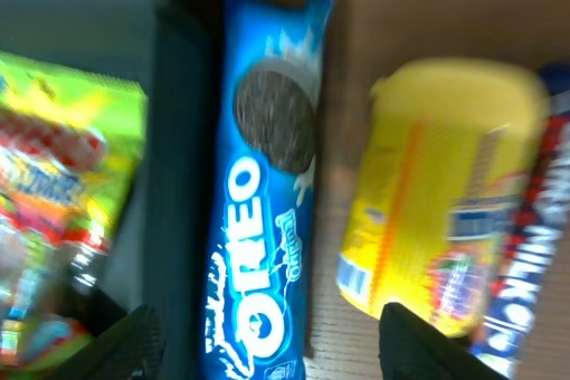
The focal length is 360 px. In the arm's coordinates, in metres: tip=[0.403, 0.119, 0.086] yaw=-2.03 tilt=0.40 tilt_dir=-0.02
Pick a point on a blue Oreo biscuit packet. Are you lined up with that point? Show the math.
Blue Oreo biscuit packet: pixel (262, 214)
Where the gripper would land: (292, 269)
Error right in the image ≈ -0.012 m
Error up in the image ≈ 0.026 m
Image right, in the arm's axes = (cos(yaw), sin(yaw)) = (cos(-2.03), sin(-2.03)) = (-0.443, -0.896)
Image up, in the arm's axes = (-sin(yaw), cos(yaw)) = (0.896, -0.443)
Move = error right × image right + error up × image up = -0.012 × (-0.443, -0.896) + 0.026 × (0.896, -0.443) = (0.029, -0.001) m
Goal = tip + move = (0.403, 0.119) + (0.029, -0.001) = (0.432, 0.118) m
Distance to move = √(0.029² + (-0.001)²) = 0.029 m
Lined up (within 0.02 m)? 0.029 ≥ 0.02, so no
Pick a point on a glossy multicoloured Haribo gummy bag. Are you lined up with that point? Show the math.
Glossy multicoloured Haribo gummy bag: pixel (30, 126)
Where the gripper would land: (292, 269)
Error right in the image ≈ -0.147 m
Error up in the image ≈ 0.068 m
Image right, in the arm's axes = (cos(yaw), sin(yaw)) = (cos(-2.03), sin(-2.03)) = (-0.443, -0.896)
Image up, in the arm's axes = (-sin(yaw), cos(yaw)) = (0.896, -0.443)
Move = error right × image right + error up × image up = -0.147 × (-0.443, -0.896) + 0.068 × (0.896, -0.443) = (0.126, 0.102) m
Goal = tip + move = (0.403, 0.119) + (0.126, 0.102) = (0.529, 0.221) m
Distance to move = √(0.126² + 0.102²) = 0.162 m
Lined up (within 0.02 m)? 0.162 ≥ 0.02, so no
